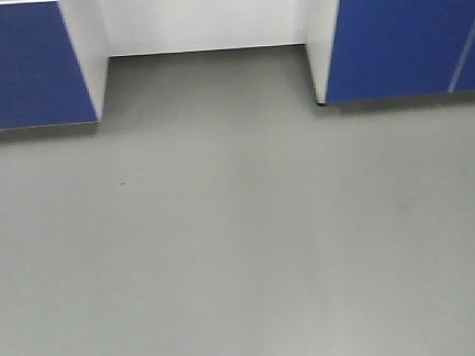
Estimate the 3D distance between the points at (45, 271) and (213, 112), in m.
0.678
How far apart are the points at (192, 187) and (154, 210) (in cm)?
12.6
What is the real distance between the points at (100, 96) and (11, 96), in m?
0.236
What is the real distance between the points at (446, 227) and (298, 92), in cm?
64.1
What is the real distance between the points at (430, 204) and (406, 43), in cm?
45.4
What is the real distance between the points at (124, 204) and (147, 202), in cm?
6.3
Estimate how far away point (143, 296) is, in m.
1.352
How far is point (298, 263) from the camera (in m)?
1.401
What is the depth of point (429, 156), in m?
1.613
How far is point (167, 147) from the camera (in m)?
1.639
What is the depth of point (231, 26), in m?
1.805
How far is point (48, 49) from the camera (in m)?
1.391
